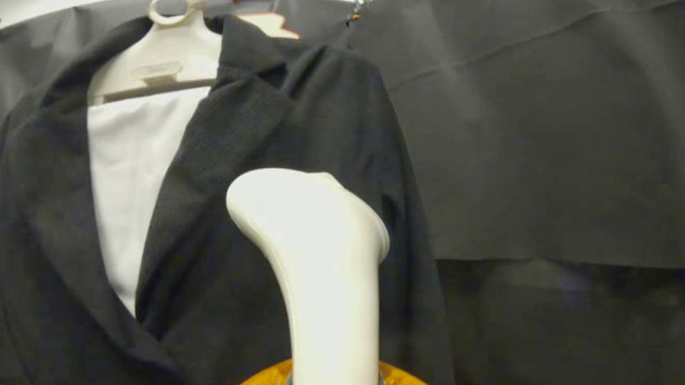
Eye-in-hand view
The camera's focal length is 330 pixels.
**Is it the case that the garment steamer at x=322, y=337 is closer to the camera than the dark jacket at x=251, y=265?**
yes

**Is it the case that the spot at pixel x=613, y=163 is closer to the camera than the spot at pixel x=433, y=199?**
yes

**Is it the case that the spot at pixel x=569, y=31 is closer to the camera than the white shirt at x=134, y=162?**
no

